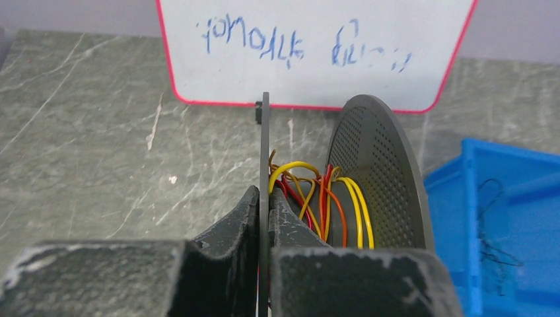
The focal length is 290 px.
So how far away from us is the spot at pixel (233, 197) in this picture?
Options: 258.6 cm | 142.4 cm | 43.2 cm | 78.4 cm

43.2 cm

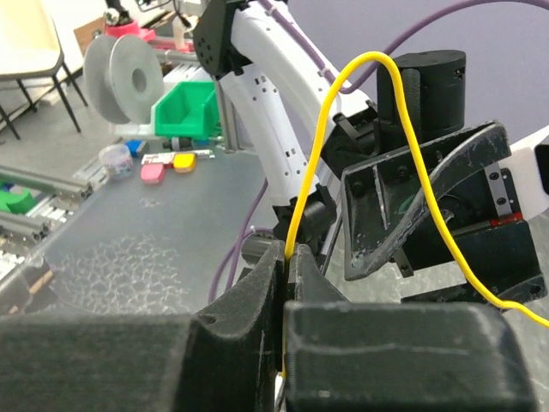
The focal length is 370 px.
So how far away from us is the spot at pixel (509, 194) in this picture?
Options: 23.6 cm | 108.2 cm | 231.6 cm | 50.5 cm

23.6 cm

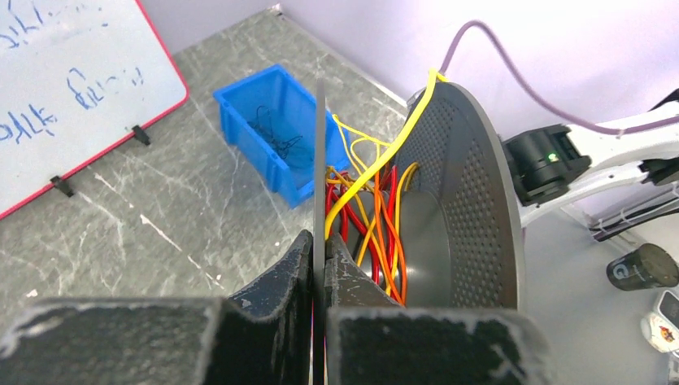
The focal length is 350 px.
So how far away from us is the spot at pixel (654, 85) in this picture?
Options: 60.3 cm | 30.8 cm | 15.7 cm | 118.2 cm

60.3 cm

